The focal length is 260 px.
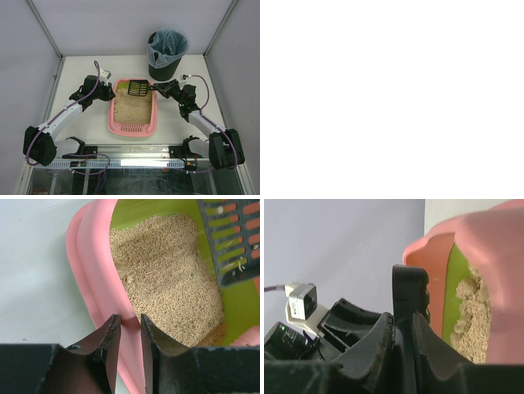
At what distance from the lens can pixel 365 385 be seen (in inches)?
2.11

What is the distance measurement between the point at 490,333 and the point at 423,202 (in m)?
0.807

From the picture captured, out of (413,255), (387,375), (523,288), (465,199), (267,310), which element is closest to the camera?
(387,375)

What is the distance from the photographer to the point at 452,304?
0.383 metres

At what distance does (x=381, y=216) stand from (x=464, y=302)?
57.3 centimetres

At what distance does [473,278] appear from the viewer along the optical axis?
37.5cm

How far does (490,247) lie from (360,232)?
0.736 meters

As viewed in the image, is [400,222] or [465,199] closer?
[465,199]

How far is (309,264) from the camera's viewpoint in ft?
2.704

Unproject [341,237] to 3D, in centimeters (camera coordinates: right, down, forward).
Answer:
(-17.2, -19.3, 84.0)

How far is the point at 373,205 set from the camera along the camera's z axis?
0.855m

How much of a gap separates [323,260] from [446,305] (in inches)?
22.02

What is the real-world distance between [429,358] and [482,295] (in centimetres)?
30.4

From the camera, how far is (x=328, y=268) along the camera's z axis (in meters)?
0.836

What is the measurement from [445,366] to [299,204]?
0.860 metres

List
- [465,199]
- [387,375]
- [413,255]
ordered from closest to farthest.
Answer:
1. [387,375]
2. [413,255]
3. [465,199]

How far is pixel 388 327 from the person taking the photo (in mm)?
119

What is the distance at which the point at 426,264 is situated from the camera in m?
0.338

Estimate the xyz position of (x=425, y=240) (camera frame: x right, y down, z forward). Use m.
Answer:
(0.037, -0.066, 0.295)

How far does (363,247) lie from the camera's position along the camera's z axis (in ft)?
2.802

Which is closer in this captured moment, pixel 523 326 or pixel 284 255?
pixel 523 326

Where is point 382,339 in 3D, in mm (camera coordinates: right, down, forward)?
(-5, 17, 103)

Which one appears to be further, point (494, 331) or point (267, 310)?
point (267, 310)
